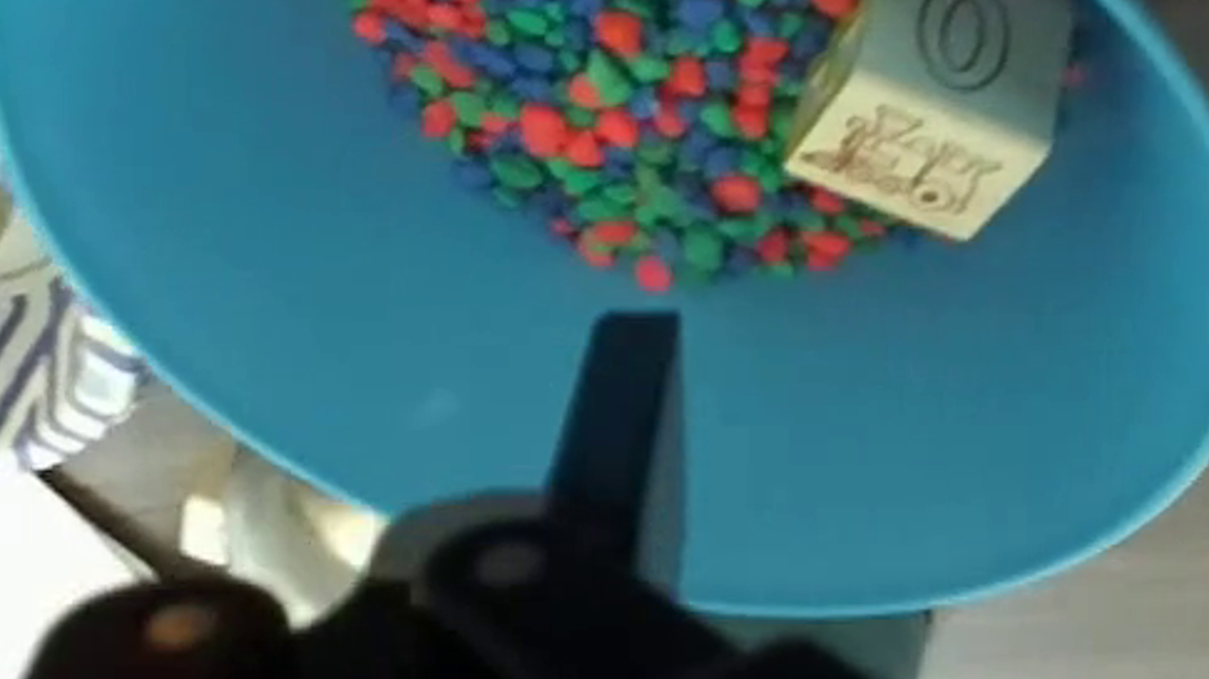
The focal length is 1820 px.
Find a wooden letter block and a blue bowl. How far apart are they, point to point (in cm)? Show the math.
Wooden letter block: pixel (936, 88), depth ~ 24.8 cm
Blue bowl: pixel (197, 53), depth ~ 27.4 cm
Gap across the image ~ 11.0 cm
Depth gap = 27.4 - 24.8 = 2.6 cm
Straight-line distance = sqrt(gap across the image**2 + depth gap**2) = sqrt(11.0**2 + 2.6**2) = 11.3 cm
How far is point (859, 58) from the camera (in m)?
0.25
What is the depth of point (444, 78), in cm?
30.2
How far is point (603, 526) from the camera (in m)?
0.12
